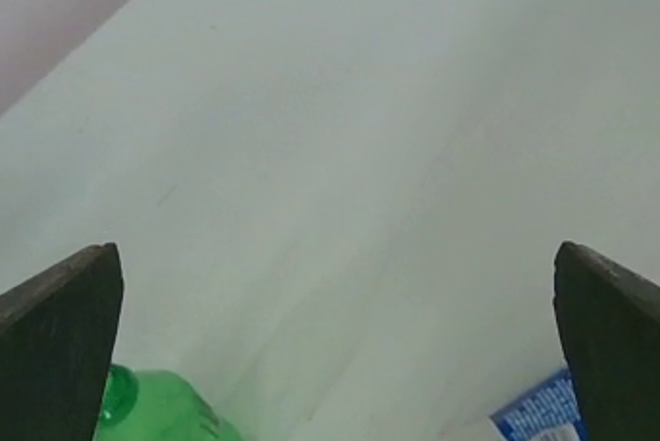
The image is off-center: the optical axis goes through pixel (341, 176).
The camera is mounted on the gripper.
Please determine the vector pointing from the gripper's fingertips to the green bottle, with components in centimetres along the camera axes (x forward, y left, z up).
(23.7, 9.2, -11.9)

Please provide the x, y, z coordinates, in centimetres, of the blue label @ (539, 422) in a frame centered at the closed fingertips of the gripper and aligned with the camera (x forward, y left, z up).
(24.7, -10.6, -11.3)

